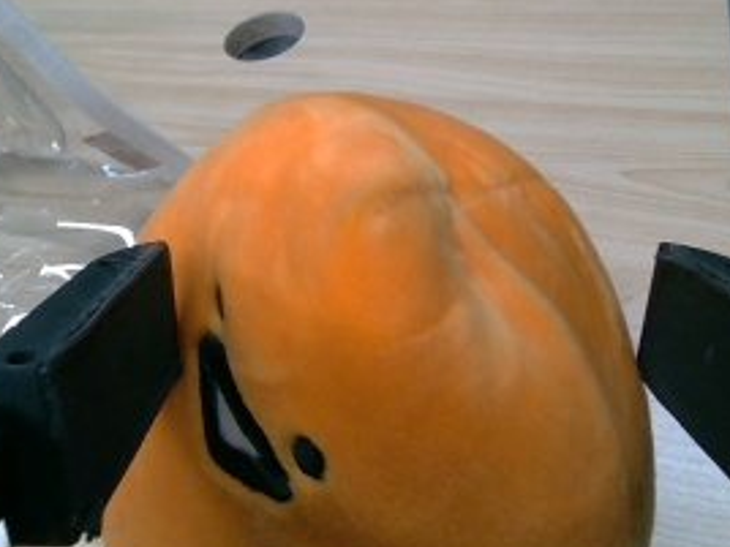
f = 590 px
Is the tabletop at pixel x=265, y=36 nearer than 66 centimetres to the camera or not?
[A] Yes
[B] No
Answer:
[A]
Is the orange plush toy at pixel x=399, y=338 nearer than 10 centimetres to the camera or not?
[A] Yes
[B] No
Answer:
[A]
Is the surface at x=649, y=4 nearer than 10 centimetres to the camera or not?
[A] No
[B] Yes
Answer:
[A]
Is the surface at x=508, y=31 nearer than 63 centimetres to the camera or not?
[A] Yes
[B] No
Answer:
[A]
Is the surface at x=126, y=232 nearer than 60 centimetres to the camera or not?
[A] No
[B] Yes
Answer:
[B]
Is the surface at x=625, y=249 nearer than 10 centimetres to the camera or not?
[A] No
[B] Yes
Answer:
[A]
